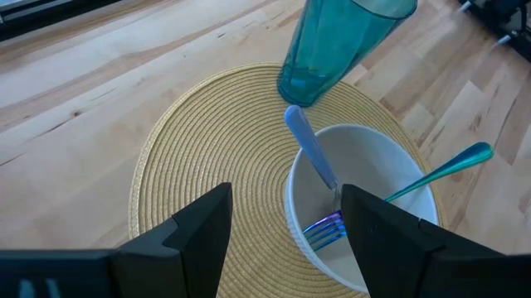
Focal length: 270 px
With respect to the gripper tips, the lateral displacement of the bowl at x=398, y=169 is 14.2 cm to the right.
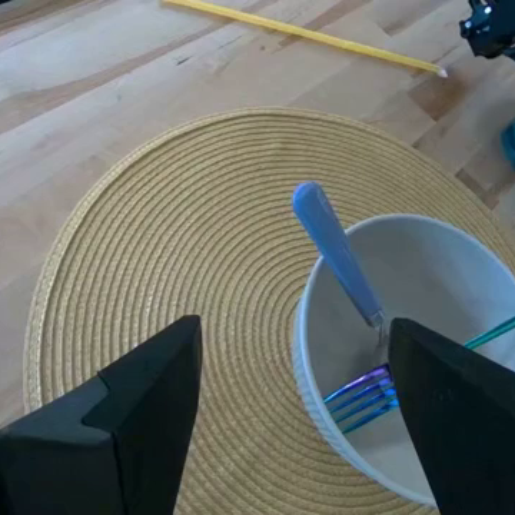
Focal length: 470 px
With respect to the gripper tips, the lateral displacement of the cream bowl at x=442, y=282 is 11.5 cm to the right.
